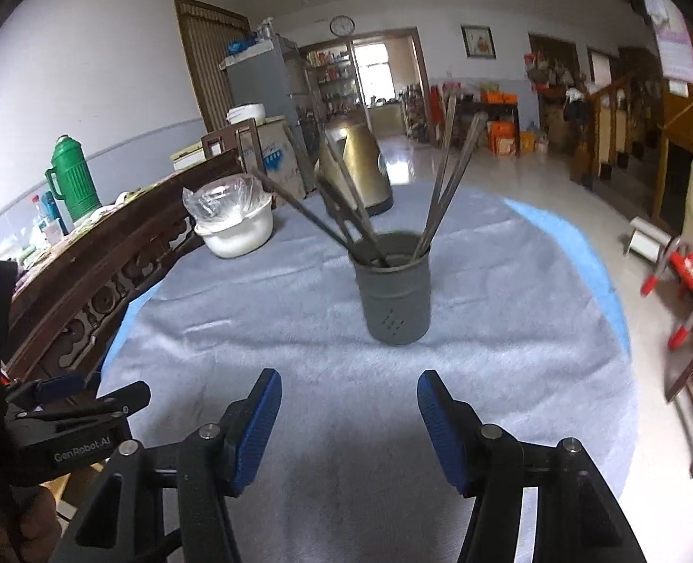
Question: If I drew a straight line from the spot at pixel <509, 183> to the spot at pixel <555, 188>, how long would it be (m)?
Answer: 0.48

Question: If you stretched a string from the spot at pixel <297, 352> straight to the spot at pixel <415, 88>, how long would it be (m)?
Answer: 4.85

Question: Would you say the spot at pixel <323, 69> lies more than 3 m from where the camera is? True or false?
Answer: true

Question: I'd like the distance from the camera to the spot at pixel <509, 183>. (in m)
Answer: 2.35

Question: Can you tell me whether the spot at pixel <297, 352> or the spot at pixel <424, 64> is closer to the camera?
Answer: spot at pixel <297, 352>

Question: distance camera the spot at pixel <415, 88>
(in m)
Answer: 3.82

